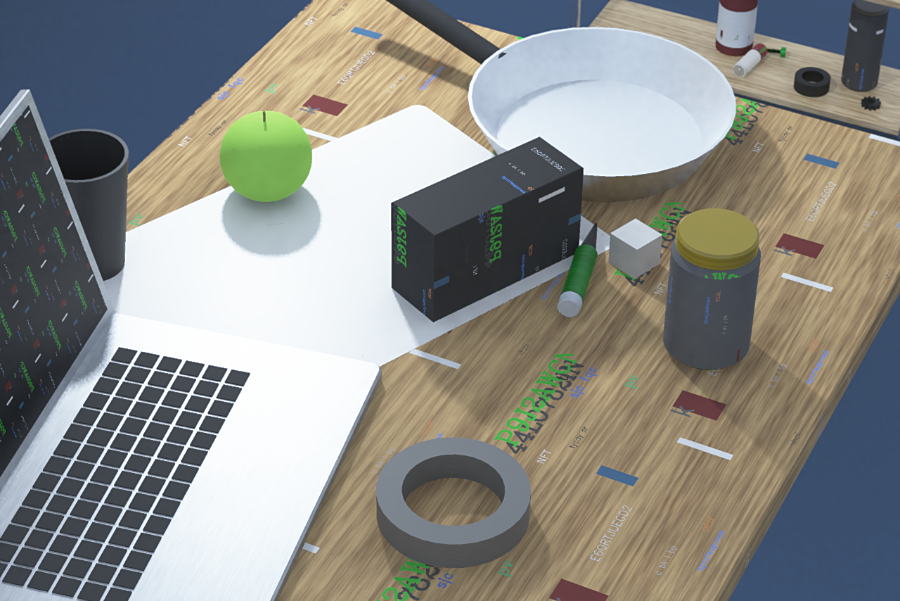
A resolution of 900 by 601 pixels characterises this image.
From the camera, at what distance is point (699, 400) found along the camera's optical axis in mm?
1782

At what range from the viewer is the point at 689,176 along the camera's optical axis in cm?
201.3

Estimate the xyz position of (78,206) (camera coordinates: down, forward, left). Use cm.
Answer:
(-7.6, 182.7, 30.0)

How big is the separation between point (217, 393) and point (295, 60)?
498 millimetres

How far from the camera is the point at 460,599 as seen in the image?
1611 millimetres

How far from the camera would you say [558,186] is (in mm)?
1864

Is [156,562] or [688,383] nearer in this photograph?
[156,562]

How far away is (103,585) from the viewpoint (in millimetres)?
1601

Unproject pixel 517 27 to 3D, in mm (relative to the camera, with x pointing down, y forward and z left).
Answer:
(-411, 3415, -101)

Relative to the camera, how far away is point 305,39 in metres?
2.19

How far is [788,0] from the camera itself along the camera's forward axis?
348.5 centimetres

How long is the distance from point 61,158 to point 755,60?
1.64 m

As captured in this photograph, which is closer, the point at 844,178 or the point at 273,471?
the point at 273,471

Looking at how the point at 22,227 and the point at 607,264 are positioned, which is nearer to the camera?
the point at 22,227

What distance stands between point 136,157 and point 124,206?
129.2 centimetres

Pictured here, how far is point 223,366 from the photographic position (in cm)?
178.8

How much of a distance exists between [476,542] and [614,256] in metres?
0.38
